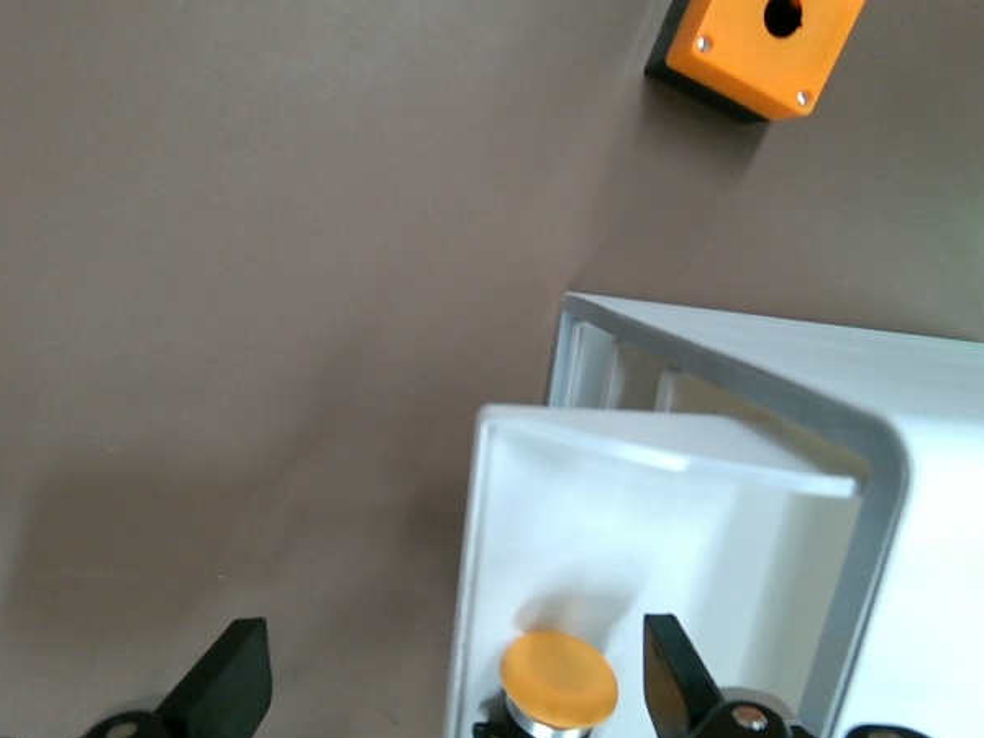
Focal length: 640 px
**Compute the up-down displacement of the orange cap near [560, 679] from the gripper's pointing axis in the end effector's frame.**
Down: 1.2 in

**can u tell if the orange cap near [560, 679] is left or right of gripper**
Right

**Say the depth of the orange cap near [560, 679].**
About 7.7 in

